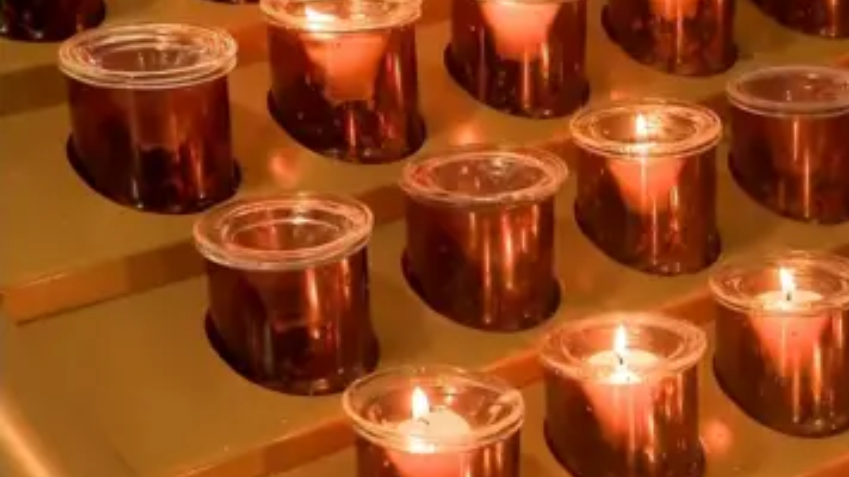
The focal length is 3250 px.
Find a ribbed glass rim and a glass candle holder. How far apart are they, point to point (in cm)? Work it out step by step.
Ribbed glass rim: pixel (435, 382), depth ≈ 115.9 cm
Glass candle holder: pixel (440, 471), depth ≈ 111.7 cm
Offset in the image plane ≈ 3.1 cm
Depth offset = 115.9 - 111.7 = 4.2 cm
Distance = √(offset in the image plane² + depth offset²) = √(3.1² + 4.2²) = 5.2 cm
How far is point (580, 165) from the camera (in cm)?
125.0
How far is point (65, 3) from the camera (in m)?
1.204
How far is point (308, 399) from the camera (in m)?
1.149
